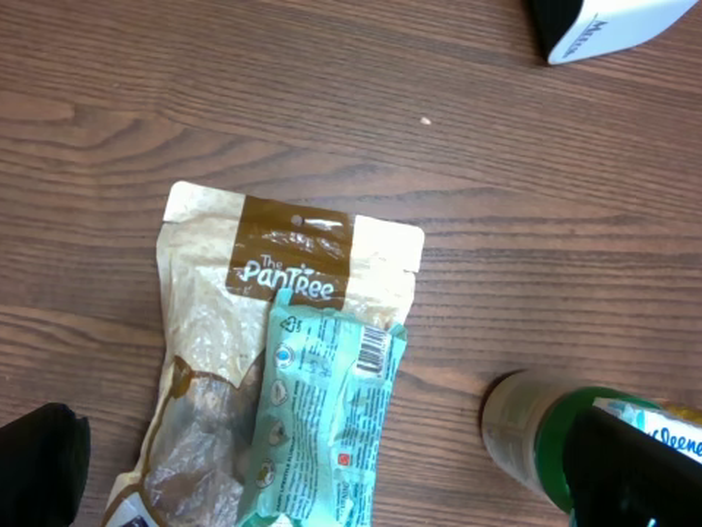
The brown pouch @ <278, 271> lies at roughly 273mm from the camera.
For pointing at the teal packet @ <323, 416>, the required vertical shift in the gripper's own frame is down.
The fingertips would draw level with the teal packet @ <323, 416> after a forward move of 109mm.
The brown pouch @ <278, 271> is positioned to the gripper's left.
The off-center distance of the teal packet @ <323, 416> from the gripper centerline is 7mm to the right.
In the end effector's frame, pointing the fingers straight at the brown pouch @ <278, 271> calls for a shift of 18mm to the left and 51mm down.
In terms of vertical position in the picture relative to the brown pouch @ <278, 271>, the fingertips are further down.
